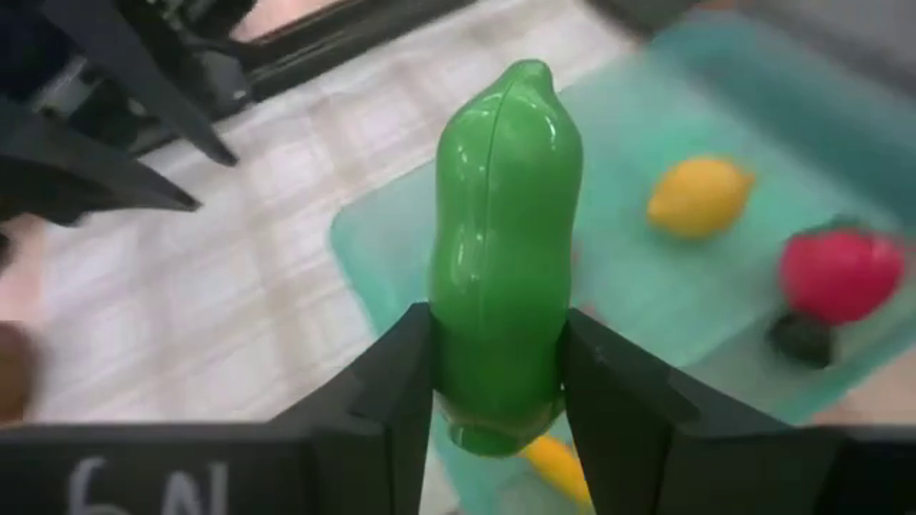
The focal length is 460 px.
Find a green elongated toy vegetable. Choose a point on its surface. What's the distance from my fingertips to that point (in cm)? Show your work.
Where the fingertips would meet: at (500, 333), depth ≈ 10.9 cm
Green elongated toy vegetable: at (510, 142), depth ≈ 8.9 cm
Ahead = object depth − fingertip depth = 8.9 − 10.9 = -2.0 cm
Right of the fingertips ≈ 0.0 cm
Down from the fingertips ≈ -4.0 cm
Distance = √(ahead² + right² + down²) = √((-2.0)² + 0.0² + (-4.0)²) = 4.5 cm
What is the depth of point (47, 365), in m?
0.308
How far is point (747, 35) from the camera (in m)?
0.256
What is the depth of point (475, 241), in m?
0.094
